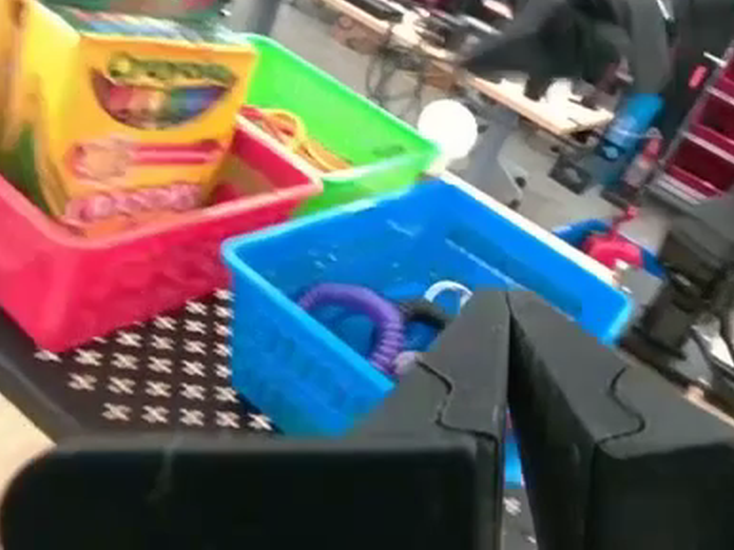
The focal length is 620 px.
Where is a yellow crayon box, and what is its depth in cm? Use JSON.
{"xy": [134, 65], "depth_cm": 19.9}
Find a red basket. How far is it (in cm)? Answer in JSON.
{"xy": [75, 286], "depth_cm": 17.9}
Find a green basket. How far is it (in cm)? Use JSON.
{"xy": [354, 128], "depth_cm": 37.8}
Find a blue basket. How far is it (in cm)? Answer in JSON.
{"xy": [413, 238], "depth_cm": 30.3}
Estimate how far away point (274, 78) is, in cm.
39.7
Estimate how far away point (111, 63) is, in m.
0.19
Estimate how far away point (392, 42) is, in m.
2.00
